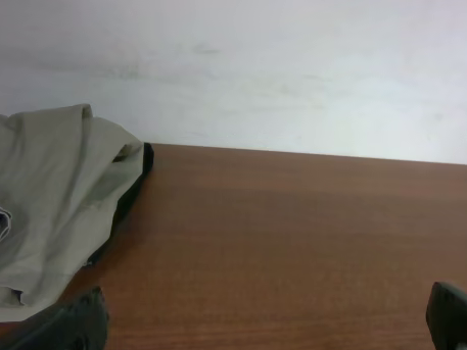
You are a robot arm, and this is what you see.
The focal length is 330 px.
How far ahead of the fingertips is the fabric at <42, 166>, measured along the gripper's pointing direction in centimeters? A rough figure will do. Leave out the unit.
23

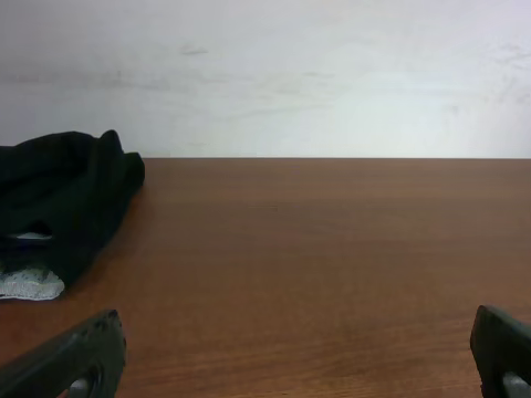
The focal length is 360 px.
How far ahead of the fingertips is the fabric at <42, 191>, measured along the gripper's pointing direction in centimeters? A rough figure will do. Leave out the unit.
25

